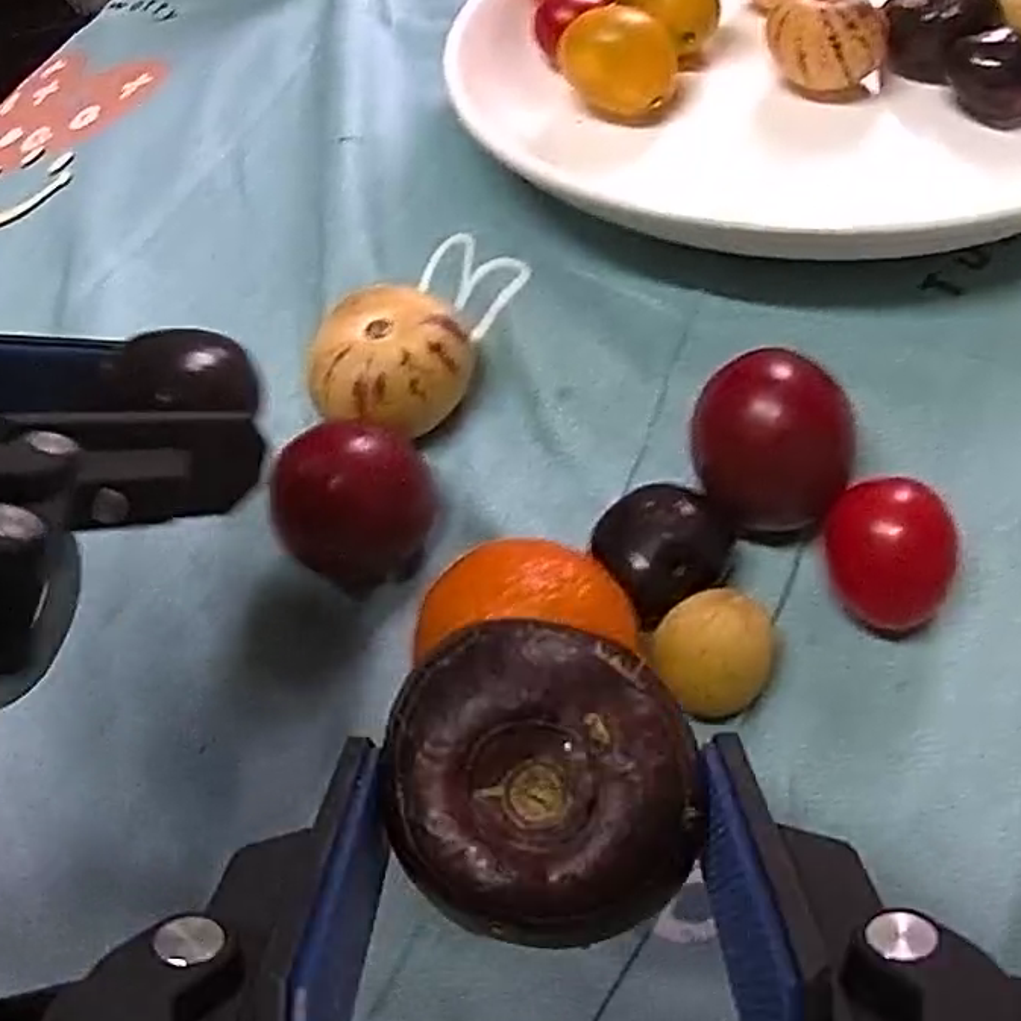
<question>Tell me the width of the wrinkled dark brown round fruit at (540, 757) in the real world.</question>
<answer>3.8 cm</answer>
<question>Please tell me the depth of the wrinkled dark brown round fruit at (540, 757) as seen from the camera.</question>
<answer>10.9 cm</answer>
